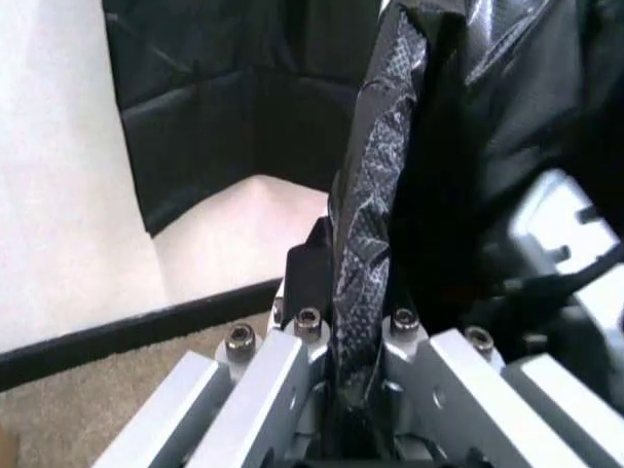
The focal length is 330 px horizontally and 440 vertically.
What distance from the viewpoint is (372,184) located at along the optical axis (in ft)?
0.322

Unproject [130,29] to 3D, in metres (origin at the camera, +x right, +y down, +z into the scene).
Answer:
(-0.161, -0.135, 0.289)

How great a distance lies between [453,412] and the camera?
0.074 metres

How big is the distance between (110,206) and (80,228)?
0.043m

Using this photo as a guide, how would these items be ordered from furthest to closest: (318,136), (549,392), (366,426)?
(318,136), (366,426), (549,392)

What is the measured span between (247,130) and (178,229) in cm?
14.9

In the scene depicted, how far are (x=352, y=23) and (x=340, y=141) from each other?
0.109 m

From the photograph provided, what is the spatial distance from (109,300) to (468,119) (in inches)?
20.04

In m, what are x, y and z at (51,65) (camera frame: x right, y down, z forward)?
(-0.255, -0.124, 0.319)

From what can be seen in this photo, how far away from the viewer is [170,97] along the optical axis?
13.44 inches

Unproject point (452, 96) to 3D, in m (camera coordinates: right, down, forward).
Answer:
(0.050, -0.037, 0.118)

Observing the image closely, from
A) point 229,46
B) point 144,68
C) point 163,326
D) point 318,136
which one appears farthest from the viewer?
point 163,326

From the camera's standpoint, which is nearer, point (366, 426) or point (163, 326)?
point (366, 426)

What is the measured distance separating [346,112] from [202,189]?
0.646 feet

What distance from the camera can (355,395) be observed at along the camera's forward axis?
9.1 cm

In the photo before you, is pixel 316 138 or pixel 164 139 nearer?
pixel 164 139

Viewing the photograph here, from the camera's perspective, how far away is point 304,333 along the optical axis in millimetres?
93

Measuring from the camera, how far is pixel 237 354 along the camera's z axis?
9.0 cm

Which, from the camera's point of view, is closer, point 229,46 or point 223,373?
point 223,373

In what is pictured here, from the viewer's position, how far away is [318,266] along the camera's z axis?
0.384ft

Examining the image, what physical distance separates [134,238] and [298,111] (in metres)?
0.258

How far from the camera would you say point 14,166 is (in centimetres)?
34.5

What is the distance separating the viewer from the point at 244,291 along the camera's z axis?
0.574 meters
